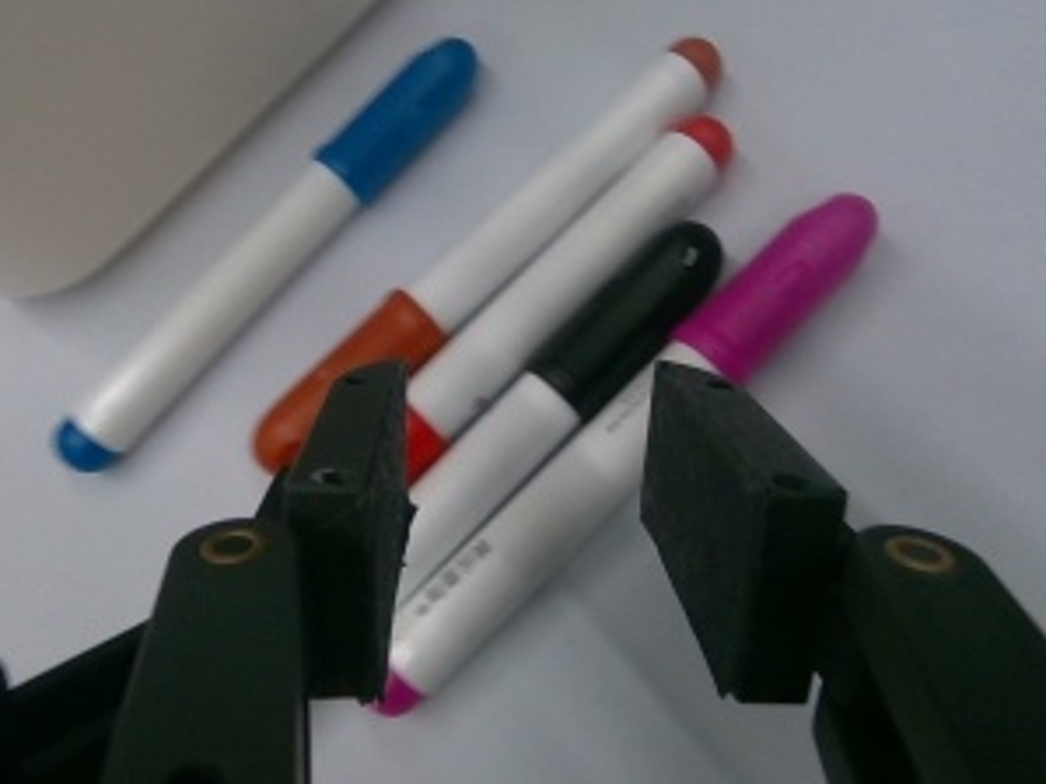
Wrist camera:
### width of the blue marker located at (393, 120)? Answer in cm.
I'd estimate 1.4 centimeters.

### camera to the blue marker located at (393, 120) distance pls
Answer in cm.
Maybe 18.1 centimeters.

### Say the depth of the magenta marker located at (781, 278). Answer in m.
Estimated at 0.148 meters.

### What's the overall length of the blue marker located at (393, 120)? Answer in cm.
Best guess, 13.5 centimeters.

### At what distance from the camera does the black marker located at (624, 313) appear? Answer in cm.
I'd estimate 15.2 centimeters.

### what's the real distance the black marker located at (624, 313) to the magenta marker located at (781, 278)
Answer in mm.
31 millimeters or so.

